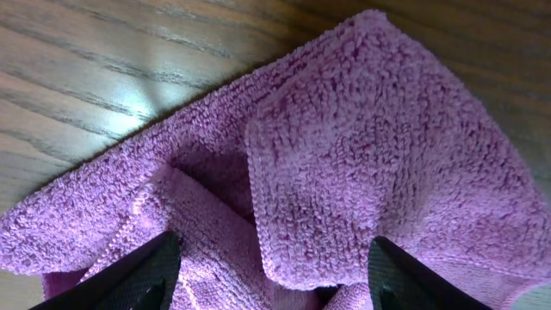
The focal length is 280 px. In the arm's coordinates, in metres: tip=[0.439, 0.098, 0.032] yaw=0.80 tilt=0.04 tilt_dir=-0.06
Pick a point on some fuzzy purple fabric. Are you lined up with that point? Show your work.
Fuzzy purple fabric: at (347, 145)
Going straight down, the gripper lands at: (271, 221)
Error right in the picture ≈ 0.027 m
Error up in the picture ≈ 0.031 m
Picture right, in the arm's axes = (cos(yaw), sin(yaw)) = (cos(0.80), sin(0.80)) = (0.697, 0.717)
Picture up, in the arm's axes = (-sin(yaw), cos(yaw)) = (-0.717, 0.697)
Move = error right × picture right + error up × picture up = 0.027 × (0.697, 0.717) + 0.031 × (-0.717, 0.697) = (-0.003, 0.041) m
Target = tip + move = (0.439, 0.098) + (-0.003, 0.041) = (0.436, 0.139) m
Length of the move = √((-0.003)² + 0.041²) = 0.041 m
Lined up (within 0.02 m)? 0.041 ≥ 0.02, so no
